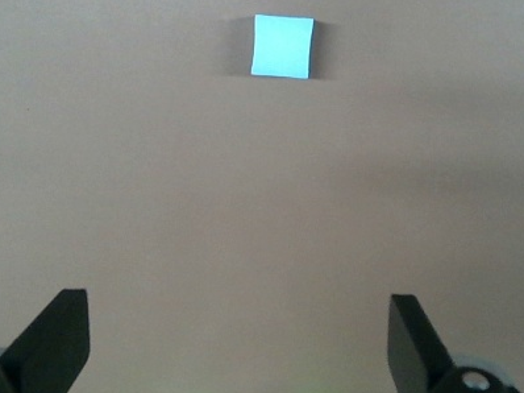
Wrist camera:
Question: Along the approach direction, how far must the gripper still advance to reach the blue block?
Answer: Looks like 367mm.

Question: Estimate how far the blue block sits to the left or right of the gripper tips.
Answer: I'd say 22mm to the right.

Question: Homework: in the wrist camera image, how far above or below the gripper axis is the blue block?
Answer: Move 124mm up.

